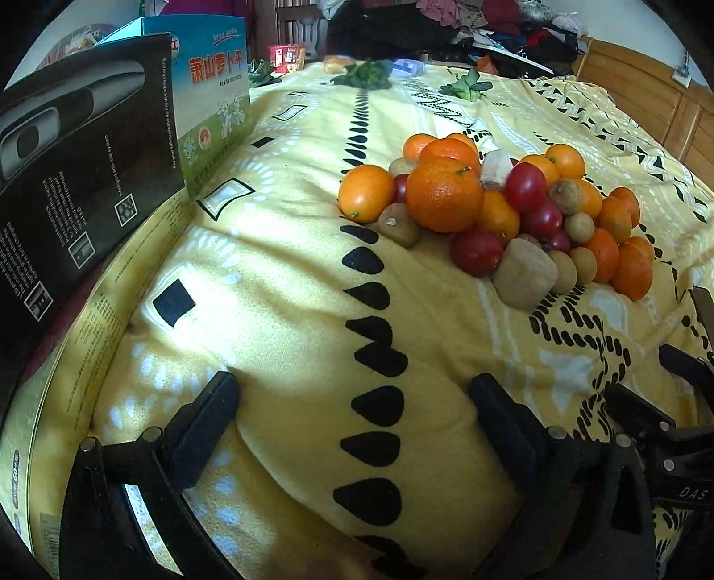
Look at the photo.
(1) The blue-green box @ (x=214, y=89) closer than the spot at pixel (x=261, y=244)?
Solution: no
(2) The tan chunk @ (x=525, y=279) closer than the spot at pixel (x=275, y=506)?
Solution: no
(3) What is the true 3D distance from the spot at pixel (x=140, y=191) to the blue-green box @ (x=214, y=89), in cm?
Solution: 14.5 cm
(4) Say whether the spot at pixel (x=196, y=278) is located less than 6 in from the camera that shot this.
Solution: yes
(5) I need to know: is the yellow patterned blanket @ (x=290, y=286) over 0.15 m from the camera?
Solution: no
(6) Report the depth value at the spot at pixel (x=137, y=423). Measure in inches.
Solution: 2.8 in
